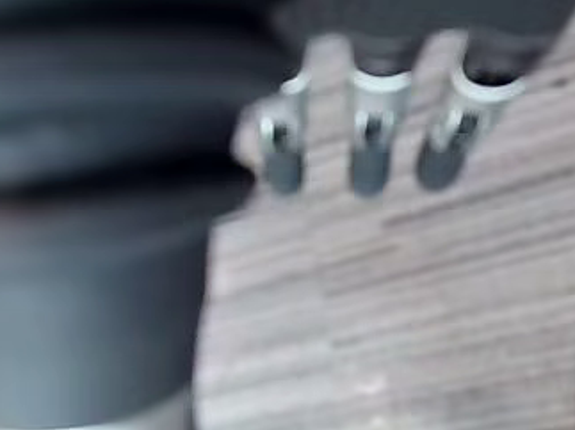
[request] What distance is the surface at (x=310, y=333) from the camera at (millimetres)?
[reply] 623 millimetres
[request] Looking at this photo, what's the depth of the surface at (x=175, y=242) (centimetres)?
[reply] 8.4 centimetres
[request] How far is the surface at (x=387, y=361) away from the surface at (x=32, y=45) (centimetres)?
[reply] 55.7 centimetres
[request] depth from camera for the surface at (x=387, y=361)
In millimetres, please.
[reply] 574 millimetres
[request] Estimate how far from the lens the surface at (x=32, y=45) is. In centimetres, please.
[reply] 6.4 centimetres
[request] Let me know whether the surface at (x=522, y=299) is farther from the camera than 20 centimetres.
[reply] yes
